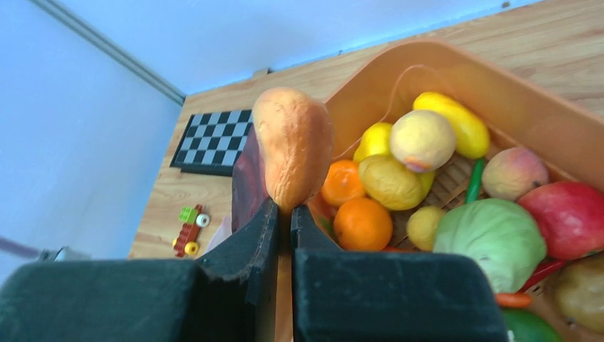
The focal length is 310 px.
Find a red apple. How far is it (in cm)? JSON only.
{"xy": [565, 203], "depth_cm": 28.9}
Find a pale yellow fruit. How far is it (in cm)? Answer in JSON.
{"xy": [422, 224], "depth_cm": 37.0}
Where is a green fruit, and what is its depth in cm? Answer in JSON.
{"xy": [529, 328], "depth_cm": 28.4}
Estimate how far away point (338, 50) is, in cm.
70.4
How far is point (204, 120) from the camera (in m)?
0.792
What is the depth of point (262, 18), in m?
0.663
